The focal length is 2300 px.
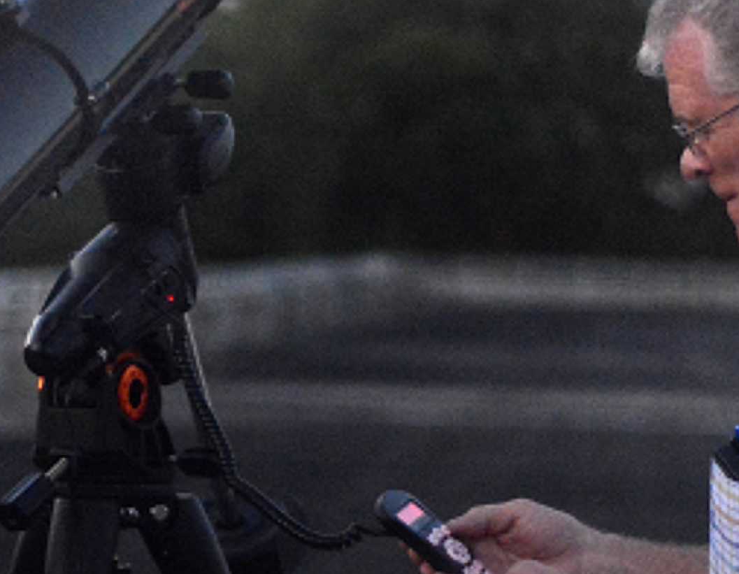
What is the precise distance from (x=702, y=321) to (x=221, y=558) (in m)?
51.6

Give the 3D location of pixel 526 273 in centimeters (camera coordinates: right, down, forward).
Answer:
(516, -44, 7554)

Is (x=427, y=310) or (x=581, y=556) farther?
(x=427, y=310)

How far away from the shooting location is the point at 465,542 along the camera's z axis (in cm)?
343

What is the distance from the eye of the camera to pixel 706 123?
299 cm

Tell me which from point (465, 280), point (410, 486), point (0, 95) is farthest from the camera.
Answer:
point (465, 280)

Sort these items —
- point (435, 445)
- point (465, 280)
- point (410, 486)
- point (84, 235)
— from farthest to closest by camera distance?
point (465, 280), point (84, 235), point (435, 445), point (410, 486)

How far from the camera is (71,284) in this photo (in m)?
3.64

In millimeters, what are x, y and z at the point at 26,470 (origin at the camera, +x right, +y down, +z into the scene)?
(-2412, 1287, 16151)

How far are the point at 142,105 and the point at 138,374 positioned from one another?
18.4 inches

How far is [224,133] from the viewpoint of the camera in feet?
12.7

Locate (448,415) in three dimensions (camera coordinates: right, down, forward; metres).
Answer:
(0.73, 1.19, 21.35)

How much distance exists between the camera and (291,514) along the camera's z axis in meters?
3.82

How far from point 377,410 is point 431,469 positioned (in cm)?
594

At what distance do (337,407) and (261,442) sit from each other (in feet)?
13.5

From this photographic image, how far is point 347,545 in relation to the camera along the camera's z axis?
3577 millimetres

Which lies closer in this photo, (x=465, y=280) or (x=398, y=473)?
(x=398, y=473)

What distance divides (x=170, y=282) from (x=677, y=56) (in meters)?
1.06

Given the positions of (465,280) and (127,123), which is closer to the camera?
(127,123)

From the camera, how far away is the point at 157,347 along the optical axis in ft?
12.3

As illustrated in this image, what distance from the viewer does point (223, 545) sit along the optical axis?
3.89 m

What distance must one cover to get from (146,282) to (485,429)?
53.1ft

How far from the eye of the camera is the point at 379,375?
2809 cm
